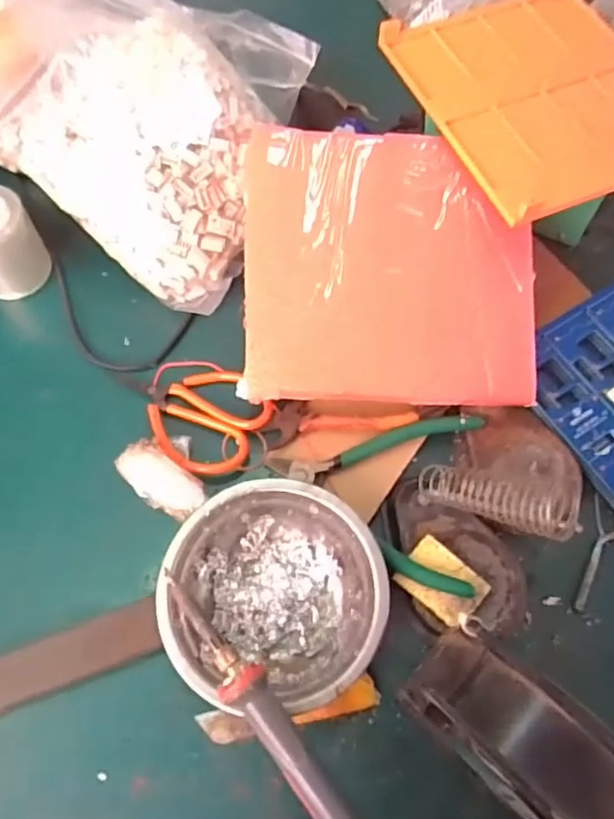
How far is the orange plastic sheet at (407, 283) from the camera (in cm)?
42.0
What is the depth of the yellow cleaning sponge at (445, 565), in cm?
38.1
